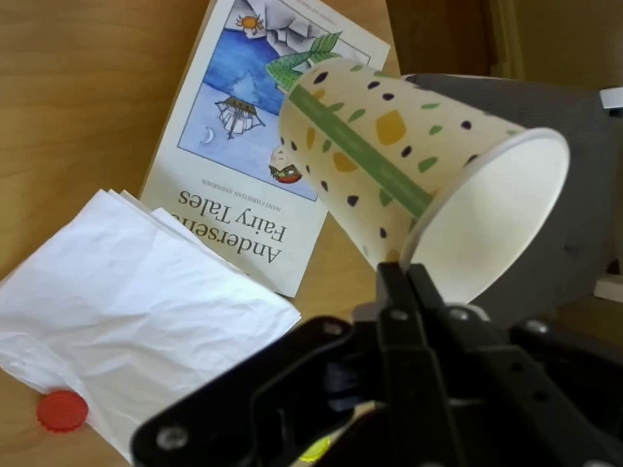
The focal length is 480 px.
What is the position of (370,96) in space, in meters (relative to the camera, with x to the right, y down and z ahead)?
(0.024, -0.057, 0.196)

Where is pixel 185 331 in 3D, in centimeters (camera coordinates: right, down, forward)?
(-9.0, 7.0, 34.3)

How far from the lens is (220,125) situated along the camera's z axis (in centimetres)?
31.2

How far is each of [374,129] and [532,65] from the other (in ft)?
3.71

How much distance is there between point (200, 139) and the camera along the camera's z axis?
12.17 inches

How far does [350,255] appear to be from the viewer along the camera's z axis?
385mm

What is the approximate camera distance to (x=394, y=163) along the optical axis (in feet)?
0.55

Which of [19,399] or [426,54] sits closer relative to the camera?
[19,399]

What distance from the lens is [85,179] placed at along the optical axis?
317 millimetres

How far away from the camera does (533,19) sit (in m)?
1.10

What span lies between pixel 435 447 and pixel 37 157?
12.34 inches

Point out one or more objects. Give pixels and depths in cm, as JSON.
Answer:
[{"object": "cup", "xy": [375, 130], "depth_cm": 18.2}, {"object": "grey-seated chair", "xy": [577, 220], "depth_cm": 80.6}]

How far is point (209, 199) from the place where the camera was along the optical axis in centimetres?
32.0

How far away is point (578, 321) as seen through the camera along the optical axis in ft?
3.12

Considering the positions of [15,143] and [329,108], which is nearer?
[329,108]

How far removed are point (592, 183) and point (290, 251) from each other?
674mm

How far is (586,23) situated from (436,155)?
1.08 m

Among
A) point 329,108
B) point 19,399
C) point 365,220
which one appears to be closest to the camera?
point 365,220
